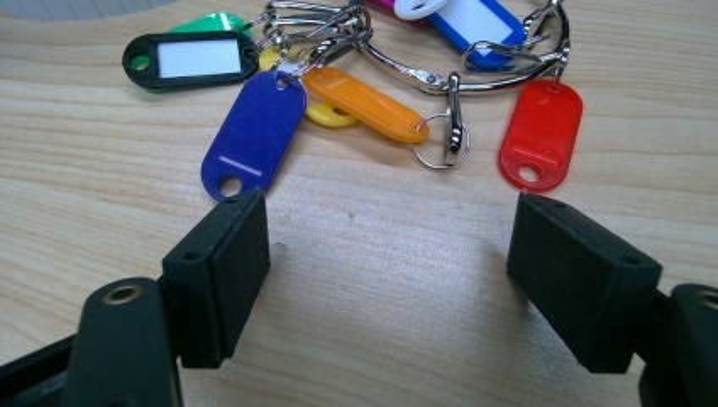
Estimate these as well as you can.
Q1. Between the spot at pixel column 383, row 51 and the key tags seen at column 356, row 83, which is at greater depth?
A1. the spot at pixel column 383, row 51

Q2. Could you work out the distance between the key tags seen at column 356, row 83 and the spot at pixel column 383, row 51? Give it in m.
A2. 0.033 meters

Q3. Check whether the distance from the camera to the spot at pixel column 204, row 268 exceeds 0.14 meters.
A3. nope

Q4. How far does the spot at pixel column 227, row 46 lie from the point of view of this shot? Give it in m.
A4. 0.138 meters

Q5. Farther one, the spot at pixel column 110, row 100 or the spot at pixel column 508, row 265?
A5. the spot at pixel column 110, row 100

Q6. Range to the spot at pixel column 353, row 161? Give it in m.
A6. 0.122 meters

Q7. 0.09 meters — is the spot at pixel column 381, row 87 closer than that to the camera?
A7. nope

